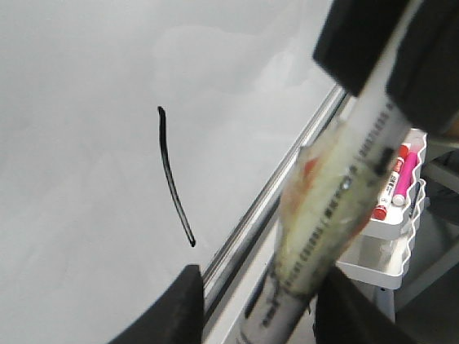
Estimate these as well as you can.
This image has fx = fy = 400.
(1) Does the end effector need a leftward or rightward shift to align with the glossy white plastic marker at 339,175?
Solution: right
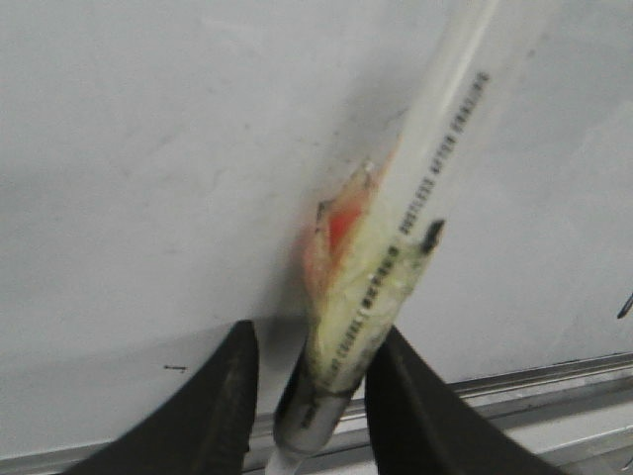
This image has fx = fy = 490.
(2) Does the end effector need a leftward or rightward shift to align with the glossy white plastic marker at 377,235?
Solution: right
